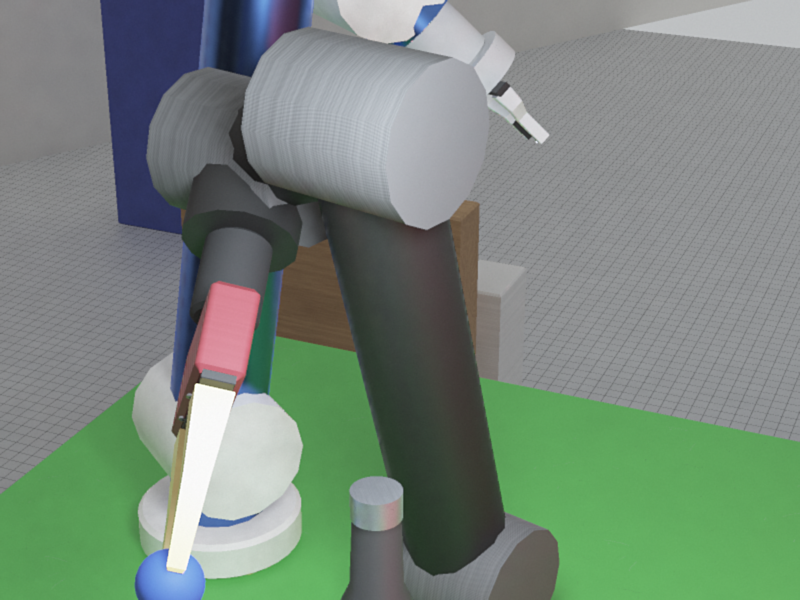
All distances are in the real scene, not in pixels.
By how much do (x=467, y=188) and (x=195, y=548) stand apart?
50.1cm

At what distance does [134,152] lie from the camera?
3488 millimetres

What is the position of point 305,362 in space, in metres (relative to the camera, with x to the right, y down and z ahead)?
(-0.103, 0.068, 1.638)

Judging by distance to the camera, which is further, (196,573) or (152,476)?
(152,476)

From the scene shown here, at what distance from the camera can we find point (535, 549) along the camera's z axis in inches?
43.27

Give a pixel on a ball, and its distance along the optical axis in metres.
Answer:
(168, 582), 0.839 metres

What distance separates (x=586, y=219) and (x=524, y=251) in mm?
256

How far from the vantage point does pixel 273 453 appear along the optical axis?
4.123 feet

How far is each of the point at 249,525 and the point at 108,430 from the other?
277mm

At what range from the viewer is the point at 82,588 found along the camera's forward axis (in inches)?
49.74

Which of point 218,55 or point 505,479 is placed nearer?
point 218,55

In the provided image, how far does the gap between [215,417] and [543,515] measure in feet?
1.862

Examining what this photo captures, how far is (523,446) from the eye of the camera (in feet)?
4.845

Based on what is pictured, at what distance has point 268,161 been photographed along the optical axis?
2.911ft

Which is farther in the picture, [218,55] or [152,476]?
[152,476]

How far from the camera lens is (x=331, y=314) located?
253.7cm

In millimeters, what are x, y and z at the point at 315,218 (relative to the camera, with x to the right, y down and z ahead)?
(-56, -54, 990)

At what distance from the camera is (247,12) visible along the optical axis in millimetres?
1123
